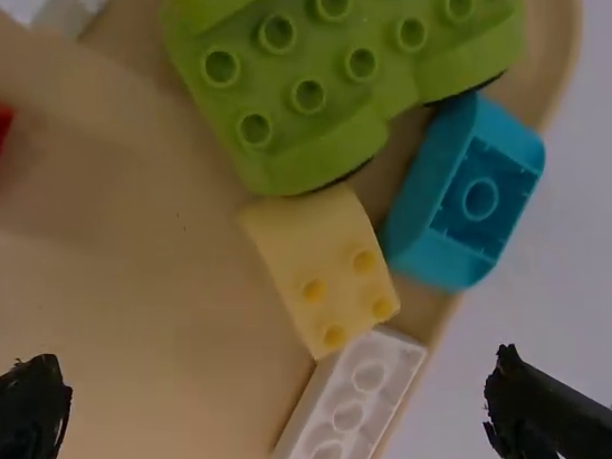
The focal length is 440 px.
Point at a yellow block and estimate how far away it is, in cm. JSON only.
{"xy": [321, 264], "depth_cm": 12.2}
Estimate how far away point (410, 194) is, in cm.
13.8
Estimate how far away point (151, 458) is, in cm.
14.3
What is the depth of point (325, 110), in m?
0.111
